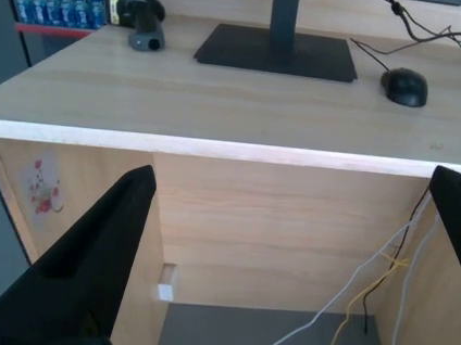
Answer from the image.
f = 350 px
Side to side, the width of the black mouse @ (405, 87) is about 2.0 inches.
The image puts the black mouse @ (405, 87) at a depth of 16.6 inches.
